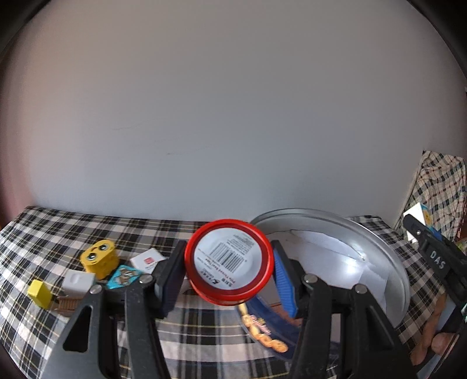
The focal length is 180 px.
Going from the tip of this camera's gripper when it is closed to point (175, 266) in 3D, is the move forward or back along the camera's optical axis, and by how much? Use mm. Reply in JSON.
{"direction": "back", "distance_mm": 44}

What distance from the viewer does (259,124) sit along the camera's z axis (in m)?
0.314

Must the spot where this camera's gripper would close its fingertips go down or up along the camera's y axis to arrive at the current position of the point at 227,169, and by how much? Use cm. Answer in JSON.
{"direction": "up", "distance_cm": 9.1}

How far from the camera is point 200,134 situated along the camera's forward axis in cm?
31.3

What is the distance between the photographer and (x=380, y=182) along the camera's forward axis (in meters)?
0.379

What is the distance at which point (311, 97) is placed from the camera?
29.4 cm

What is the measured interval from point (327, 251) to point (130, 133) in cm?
44.8

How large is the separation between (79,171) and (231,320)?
423 millimetres

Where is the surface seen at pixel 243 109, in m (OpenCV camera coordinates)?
(0.028, -0.164, 0.301)

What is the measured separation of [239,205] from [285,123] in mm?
193

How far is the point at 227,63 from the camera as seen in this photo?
0.260 metres

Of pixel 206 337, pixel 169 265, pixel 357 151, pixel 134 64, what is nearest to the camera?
pixel 169 265

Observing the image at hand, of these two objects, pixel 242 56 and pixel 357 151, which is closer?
pixel 242 56

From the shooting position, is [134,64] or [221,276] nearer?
[221,276]

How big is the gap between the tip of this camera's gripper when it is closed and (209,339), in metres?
0.121

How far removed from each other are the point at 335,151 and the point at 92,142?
53.2 centimetres

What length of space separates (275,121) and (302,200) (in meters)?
0.185

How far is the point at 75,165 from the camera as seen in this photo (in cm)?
29.7

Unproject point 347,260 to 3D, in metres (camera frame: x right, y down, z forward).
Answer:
(0.229, 0.119, 0.274)

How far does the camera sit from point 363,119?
1.005 ft

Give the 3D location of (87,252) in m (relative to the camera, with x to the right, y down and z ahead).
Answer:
(-0.206, 0.079, 0.195)

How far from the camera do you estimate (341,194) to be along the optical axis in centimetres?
39.0

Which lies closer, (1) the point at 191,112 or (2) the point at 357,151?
(1) the point at 191,112

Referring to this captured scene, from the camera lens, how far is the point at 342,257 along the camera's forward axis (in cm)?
28.4

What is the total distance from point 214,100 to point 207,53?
98 mm

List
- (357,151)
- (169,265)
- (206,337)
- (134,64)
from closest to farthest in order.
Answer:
1. (169,265)
2. (206,337)
3. (134,64)
4. (357,151)

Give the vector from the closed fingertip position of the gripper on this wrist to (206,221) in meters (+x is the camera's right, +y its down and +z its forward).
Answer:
(-0.045, 0.012, 0.251)
